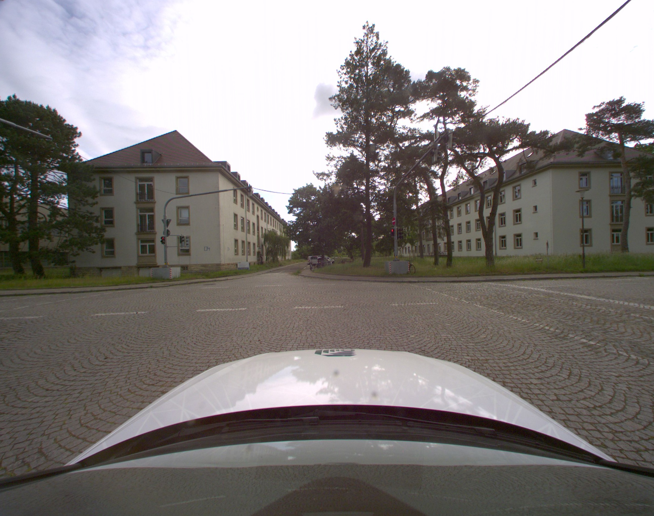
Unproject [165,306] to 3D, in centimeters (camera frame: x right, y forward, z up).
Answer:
(-567, 833, -167)

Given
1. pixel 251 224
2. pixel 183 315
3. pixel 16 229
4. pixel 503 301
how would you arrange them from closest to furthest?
pixel 183 315 < pixel 503 301 < pixel 16 229 < pixel 251 224

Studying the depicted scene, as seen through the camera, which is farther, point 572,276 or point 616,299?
point 572,276

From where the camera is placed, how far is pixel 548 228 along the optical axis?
100 feet

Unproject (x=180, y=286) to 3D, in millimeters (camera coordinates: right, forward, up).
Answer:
(-9453, 15287, -1867)

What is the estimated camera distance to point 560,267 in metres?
16.7

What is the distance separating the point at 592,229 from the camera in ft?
98.3

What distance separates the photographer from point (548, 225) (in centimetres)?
3053

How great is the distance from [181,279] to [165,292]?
804cm

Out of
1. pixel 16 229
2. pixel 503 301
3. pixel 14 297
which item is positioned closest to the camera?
pixel 503 301

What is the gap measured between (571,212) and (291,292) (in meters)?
37.1

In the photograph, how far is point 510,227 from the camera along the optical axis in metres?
36.8

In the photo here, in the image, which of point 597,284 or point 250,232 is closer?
point 597,284

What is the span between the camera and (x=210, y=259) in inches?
1109

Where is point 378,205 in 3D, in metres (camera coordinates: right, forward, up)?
(4.84, 25.48, 5.29)

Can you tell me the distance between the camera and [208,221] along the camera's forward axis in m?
28.1

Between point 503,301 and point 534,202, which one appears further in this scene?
point 534,202

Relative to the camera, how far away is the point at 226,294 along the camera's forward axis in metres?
10.6

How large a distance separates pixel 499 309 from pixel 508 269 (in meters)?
12.5

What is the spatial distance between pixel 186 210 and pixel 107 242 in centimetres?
992

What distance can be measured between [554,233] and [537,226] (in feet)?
8.22

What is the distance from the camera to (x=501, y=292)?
9333 mm

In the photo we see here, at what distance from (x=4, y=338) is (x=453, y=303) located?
36.2ft
